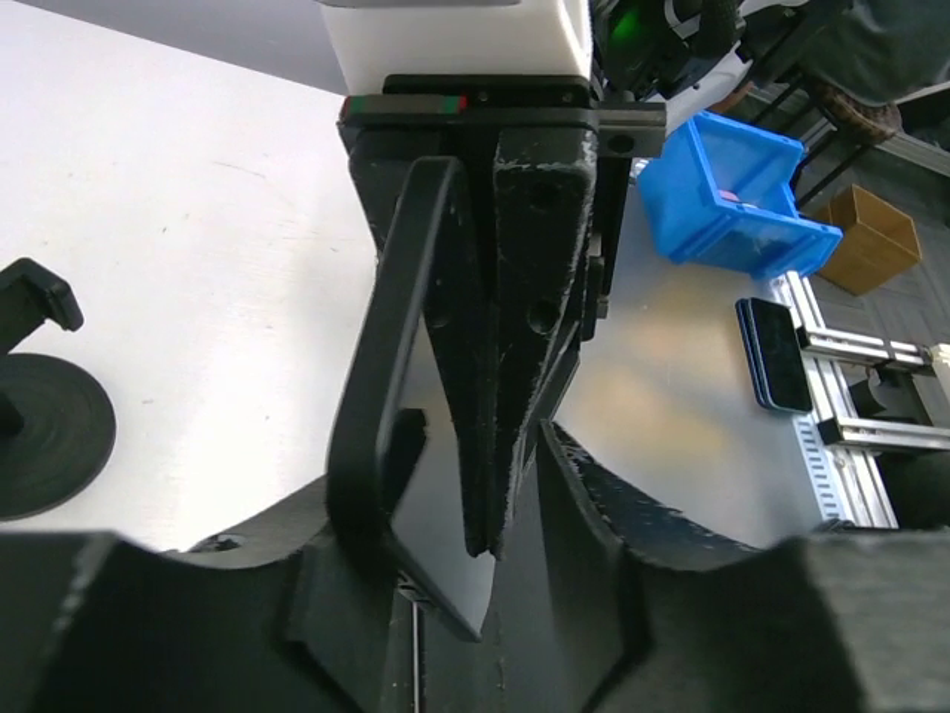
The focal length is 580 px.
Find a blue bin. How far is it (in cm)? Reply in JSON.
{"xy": [742, 186], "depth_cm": 81.1}
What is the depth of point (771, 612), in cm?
3.6
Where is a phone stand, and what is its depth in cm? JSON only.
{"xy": [42, 431], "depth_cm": 37.4}
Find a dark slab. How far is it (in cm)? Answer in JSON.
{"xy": [772, 354], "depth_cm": 70.5}
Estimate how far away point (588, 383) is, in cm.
59.1
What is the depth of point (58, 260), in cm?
43.6
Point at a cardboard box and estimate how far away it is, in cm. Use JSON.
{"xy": [869, 238], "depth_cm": 239.4}
